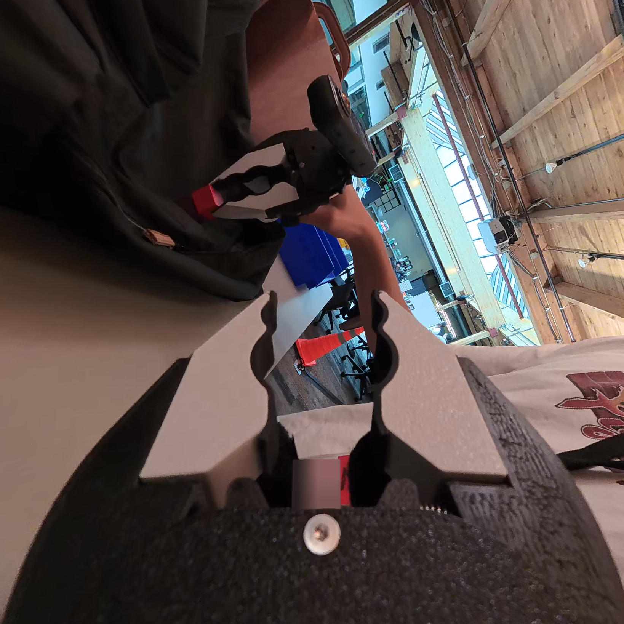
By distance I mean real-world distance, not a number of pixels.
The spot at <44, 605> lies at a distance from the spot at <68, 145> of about 0.206 meters.
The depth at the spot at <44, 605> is 0.046 meters.
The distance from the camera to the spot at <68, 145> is 0.176 meters.
